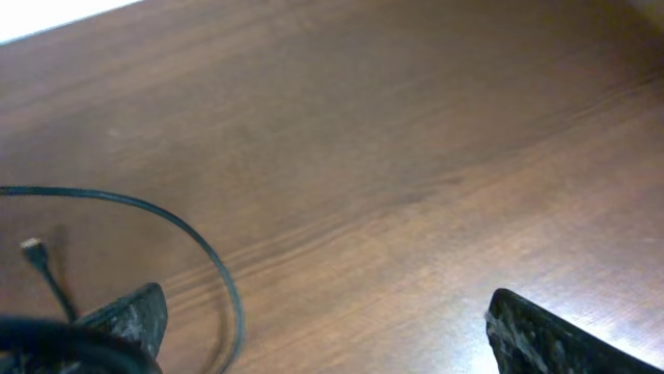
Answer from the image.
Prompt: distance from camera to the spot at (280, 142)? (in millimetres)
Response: 391

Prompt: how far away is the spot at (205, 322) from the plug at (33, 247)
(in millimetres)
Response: 200

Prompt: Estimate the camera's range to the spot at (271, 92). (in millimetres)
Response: 415

